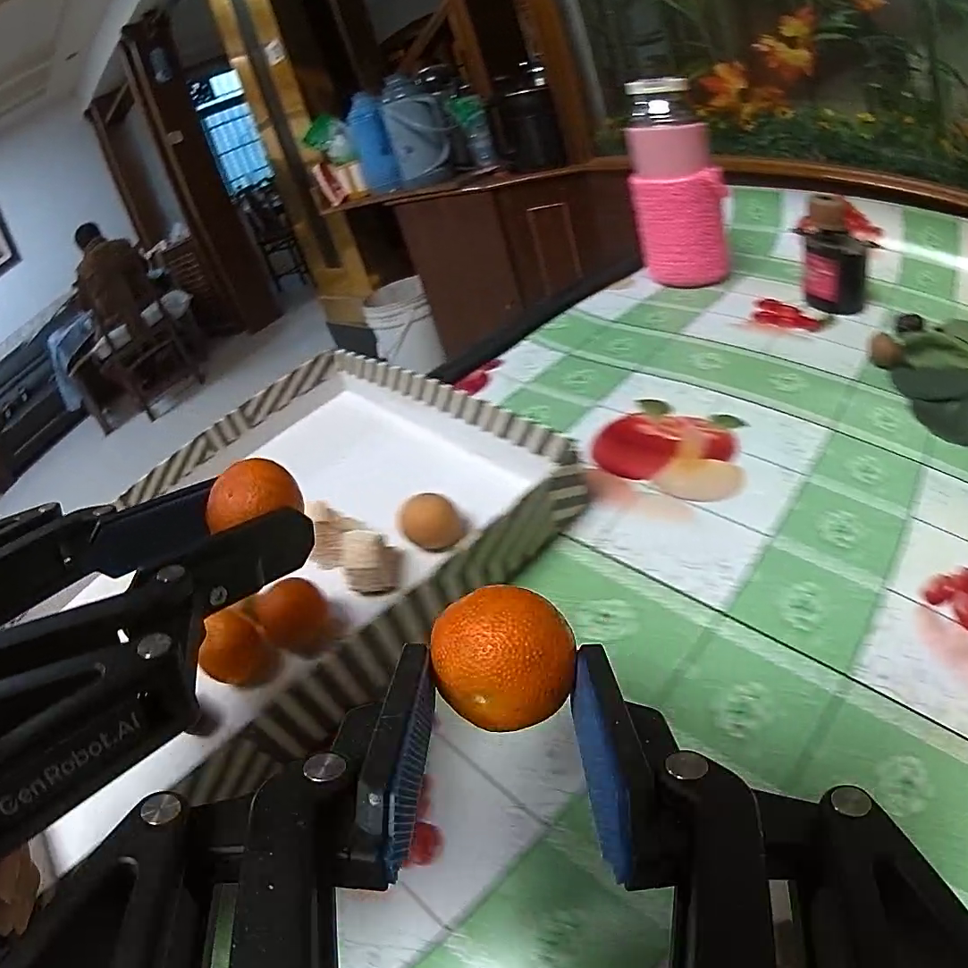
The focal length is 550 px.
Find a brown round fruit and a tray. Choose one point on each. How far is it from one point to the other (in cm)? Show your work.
Brown round fruit: at (429, 520), depth ≈ 24.6 cm
Tray: at (399, 424), depth ≈ 34.1 cm
Gap across the image ≈ 6.9 cm
Depth gap = 34.1 - 24.6 = 9.5 cm
Straight-line distance = √(gap across the image² + depth gap²) = √(6.9² + 9.5²) = 11.7 cm
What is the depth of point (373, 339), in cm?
216.3
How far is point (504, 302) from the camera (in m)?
1.501
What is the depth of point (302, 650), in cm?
22.8
